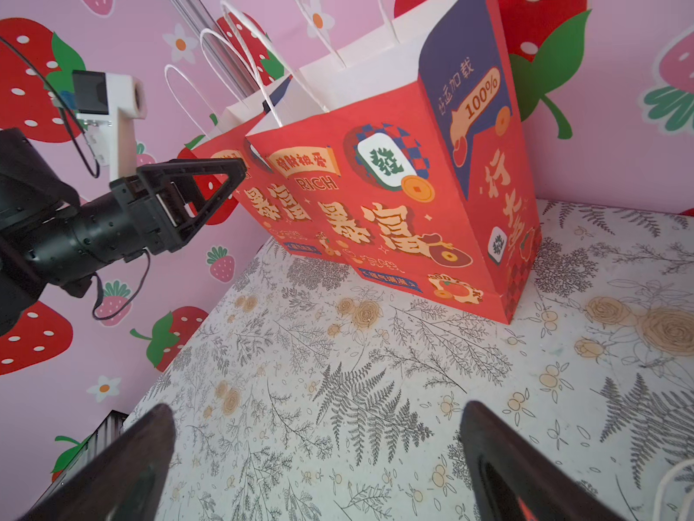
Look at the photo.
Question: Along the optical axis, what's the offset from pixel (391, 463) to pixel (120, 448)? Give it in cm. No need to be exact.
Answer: -25 cm

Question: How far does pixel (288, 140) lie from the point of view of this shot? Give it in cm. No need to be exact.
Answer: 26 cm

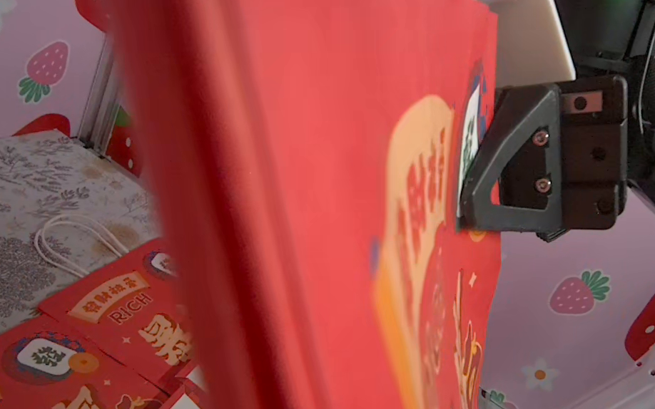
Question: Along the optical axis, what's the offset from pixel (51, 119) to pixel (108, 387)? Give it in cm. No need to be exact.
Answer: -32 cm

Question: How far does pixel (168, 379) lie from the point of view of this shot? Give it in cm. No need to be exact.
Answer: 54 cm

